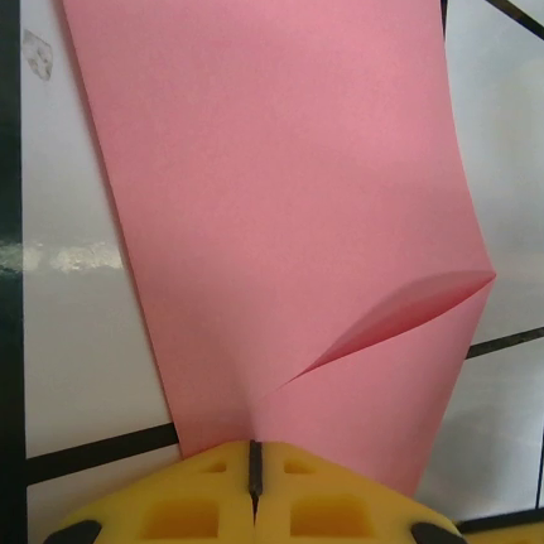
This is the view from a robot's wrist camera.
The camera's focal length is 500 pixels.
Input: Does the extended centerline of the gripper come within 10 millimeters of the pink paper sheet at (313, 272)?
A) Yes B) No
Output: B) No
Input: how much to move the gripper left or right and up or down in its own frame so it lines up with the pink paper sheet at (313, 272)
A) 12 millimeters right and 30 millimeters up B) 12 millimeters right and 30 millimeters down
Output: A) 12 millimeters right and 30 millimeters up
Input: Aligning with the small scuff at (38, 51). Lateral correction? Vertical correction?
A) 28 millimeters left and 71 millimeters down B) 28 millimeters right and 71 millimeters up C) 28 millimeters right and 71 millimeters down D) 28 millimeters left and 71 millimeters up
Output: D) 28 millimeters left and 71 millimeters up
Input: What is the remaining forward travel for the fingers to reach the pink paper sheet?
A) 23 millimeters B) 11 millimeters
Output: A) 23 millimeters
